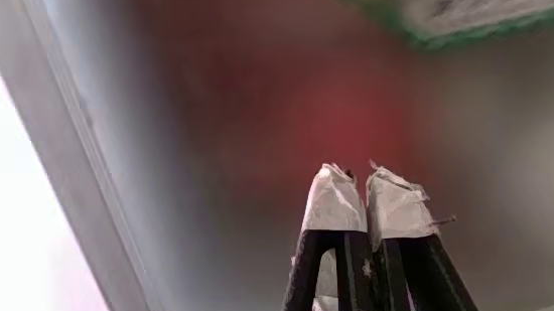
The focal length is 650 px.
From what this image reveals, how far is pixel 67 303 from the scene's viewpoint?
37.31 inches

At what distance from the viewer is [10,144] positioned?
0.823 metres

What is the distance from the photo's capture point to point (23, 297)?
946 millimetres

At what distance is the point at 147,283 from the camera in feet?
1.383

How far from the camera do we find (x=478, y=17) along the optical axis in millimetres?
398

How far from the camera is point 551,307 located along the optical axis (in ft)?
1.603

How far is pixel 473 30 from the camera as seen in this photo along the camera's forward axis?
0.402m

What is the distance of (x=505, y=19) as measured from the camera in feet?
1.318
